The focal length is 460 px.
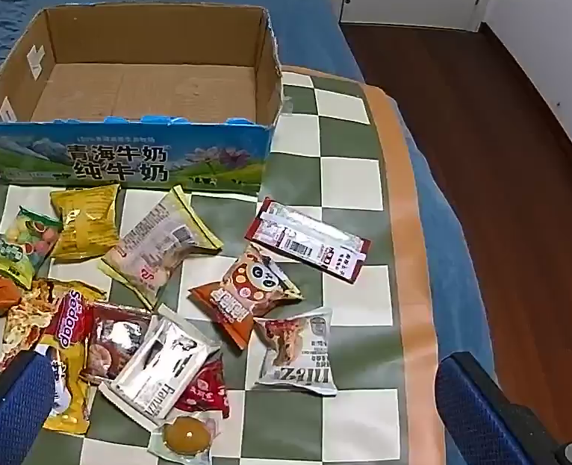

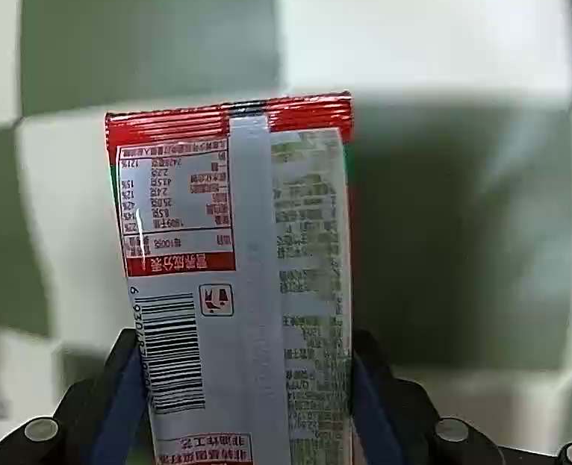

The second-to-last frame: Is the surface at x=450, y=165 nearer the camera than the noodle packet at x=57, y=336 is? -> no
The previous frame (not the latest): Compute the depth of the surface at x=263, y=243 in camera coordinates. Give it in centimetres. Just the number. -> 52.7
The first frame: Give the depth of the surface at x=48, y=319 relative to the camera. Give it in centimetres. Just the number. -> 44.2
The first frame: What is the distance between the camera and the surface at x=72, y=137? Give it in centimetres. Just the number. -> 44.6
